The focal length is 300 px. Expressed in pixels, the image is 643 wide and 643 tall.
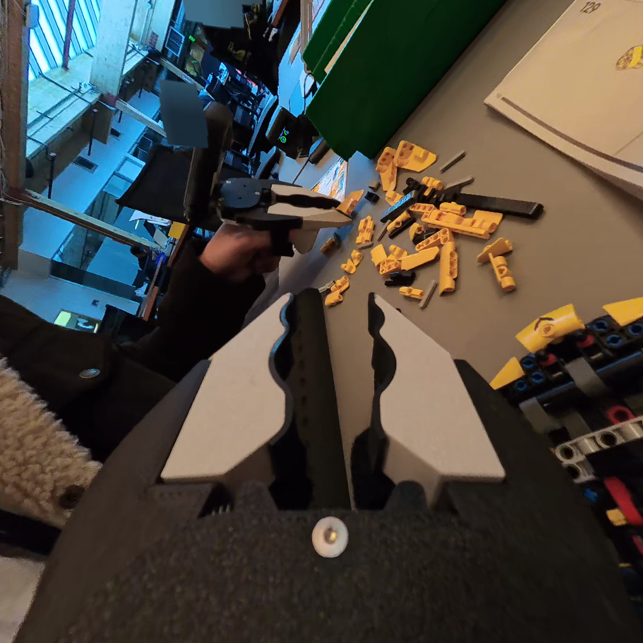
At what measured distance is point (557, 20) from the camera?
224 millimetres

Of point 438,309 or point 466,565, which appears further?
point 438,309

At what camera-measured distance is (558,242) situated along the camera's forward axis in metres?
0.172

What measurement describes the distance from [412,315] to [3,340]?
0.360 meters

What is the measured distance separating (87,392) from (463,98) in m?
0.448

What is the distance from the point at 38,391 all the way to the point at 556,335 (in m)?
0.369

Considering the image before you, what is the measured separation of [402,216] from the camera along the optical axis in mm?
289

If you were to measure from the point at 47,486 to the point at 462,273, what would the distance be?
0.328 meters

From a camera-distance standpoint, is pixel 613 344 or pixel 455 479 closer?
pixel 455 479

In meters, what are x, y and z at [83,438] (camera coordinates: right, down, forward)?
(-0.204, 0.102, 0.268)

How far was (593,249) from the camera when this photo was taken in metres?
0.156

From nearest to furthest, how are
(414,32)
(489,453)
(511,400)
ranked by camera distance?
(489,453) < (511,400) < (414,32)

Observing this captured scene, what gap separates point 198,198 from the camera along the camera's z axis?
1.144 ft

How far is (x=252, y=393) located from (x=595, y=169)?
214mm

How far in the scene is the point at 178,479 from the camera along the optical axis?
0.206 feet

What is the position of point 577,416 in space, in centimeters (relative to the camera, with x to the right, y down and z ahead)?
(11.5, 4.3, 12.8)

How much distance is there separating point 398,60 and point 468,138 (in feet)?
0.404

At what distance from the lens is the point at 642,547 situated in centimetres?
8.7

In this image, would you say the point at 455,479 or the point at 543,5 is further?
the point at 543,5

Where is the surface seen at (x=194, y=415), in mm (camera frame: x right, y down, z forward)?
(-32, 24, 77)

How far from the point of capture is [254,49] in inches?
95.66

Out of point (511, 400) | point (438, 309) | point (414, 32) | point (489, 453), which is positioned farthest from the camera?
point (414, 32)

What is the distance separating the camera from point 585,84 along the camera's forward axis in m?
0.188
